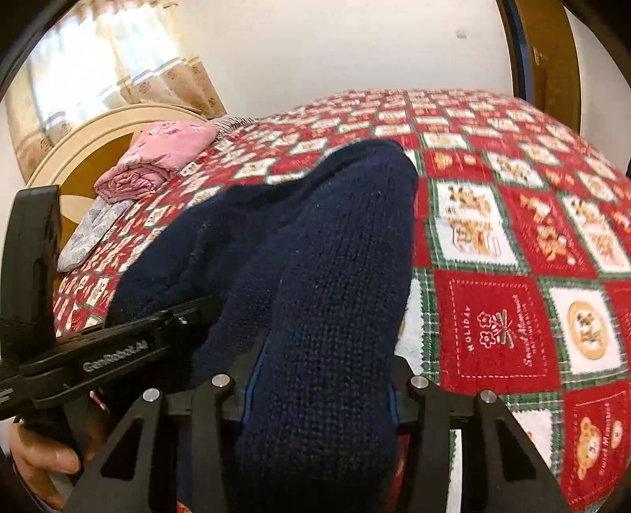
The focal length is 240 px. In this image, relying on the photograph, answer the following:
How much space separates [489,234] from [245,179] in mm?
386

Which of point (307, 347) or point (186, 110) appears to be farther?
point (186, 110)

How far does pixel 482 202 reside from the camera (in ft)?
0.72

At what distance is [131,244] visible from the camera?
41.1cm

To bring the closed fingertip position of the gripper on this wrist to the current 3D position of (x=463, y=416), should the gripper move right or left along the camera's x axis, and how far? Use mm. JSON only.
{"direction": "right", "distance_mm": 49}

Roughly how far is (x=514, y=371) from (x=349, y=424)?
0.423 feet

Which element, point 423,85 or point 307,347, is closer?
point 307,347

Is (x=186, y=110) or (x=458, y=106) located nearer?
(x=458, y=106)

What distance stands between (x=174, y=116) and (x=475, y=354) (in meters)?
1.73

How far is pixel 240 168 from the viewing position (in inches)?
18.27

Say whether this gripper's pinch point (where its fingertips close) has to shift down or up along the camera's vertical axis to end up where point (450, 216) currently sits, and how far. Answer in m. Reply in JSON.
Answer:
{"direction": "up", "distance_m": 0.096}

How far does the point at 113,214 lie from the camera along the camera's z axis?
0.69 metres

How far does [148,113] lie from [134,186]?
700 millimetres

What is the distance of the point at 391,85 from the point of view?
1340 millimetres

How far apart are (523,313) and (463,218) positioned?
0.393 ft

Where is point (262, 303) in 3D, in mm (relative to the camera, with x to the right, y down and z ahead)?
(-34, 18, 146)

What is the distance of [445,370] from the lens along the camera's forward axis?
132mm

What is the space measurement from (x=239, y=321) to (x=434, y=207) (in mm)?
221

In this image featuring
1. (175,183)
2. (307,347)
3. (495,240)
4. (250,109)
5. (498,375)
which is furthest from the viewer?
(250,109)

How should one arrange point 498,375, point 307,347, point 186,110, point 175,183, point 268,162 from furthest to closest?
point 186,110 → point 175,183 → point 268,162 → point 498,375 → point 307,347

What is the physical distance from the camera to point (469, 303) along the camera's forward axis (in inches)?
6.18

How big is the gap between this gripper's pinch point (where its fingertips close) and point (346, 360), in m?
0.05

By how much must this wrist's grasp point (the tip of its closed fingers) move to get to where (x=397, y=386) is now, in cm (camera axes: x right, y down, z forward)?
(2.9, 0.6, -4.7)

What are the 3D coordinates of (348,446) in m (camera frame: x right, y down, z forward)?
(0.009, 0.051, 0.060)

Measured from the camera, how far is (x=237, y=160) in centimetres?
52.5

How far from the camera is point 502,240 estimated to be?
0.597 ft

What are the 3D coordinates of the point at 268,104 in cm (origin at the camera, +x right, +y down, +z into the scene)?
(-39.4, -133.7, 155.8)
